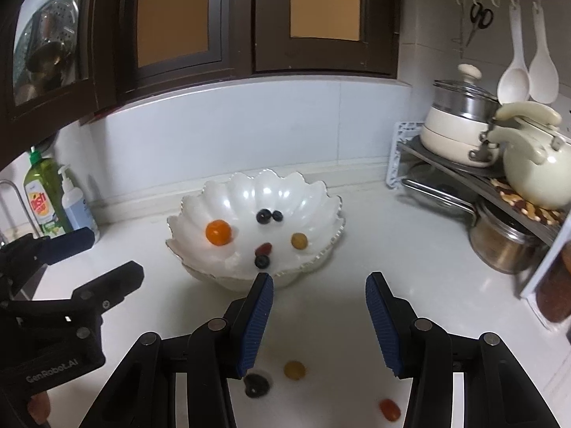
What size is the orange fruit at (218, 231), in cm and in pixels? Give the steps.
Real size ≈ 4.2 cm
Endpoints: (214, 220), (223, 245)
Apparent size = √((223 - 214)² + (245 - 220)²) = 27 px
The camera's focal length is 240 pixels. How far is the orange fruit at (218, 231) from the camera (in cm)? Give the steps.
Depth = focal length × real size / apparent size = 240 × 4.2 / 27 = 37.3 cm
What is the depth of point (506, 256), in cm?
31.4
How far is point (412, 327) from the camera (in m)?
0.073
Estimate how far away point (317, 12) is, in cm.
40.7
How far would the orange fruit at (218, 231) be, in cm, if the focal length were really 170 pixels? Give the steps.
Depth = focal length × real size / apparent size = 170 × 4.2 / 27 = 26.4 cm
